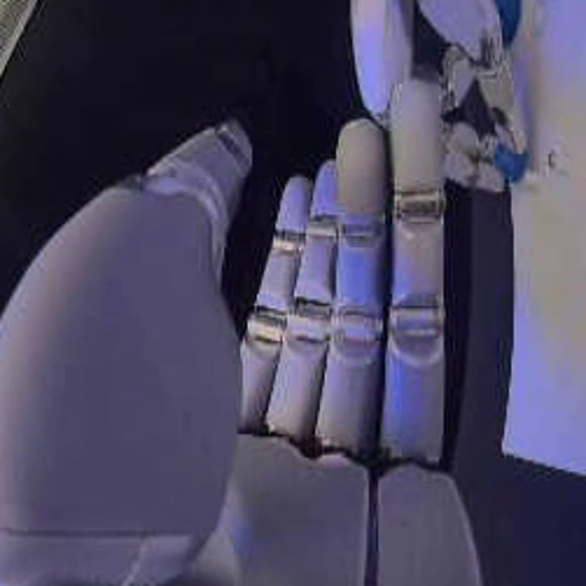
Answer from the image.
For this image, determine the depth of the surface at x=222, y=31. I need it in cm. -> 73.0
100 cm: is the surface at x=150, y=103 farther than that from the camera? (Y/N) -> N
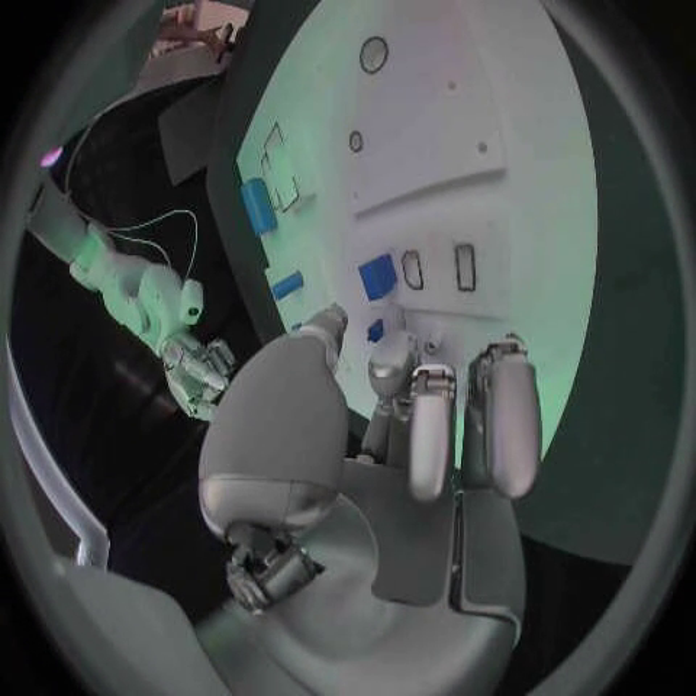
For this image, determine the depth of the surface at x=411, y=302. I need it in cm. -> 14.3
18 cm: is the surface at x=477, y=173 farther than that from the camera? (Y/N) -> N
